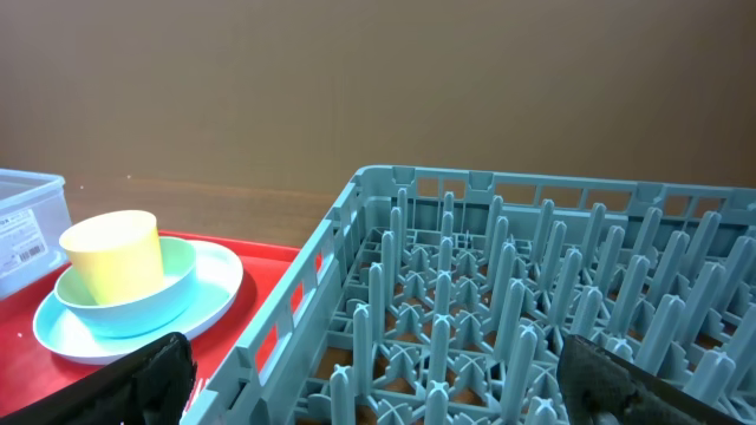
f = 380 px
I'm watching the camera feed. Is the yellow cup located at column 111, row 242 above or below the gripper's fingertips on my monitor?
above
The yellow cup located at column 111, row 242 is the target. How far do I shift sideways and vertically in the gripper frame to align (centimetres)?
22.8 to the left and 8.9 down
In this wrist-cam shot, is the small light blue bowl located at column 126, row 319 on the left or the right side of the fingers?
left
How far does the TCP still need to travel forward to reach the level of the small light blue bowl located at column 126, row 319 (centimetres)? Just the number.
17.9
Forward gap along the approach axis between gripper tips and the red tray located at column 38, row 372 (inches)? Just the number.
6.1
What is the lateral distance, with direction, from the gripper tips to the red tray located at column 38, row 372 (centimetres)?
27.8 to the left
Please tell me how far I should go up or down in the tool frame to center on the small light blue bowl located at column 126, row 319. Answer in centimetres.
14.4 down
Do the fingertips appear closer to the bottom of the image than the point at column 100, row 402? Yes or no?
no
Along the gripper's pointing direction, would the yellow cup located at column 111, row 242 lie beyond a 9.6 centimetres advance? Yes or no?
yes
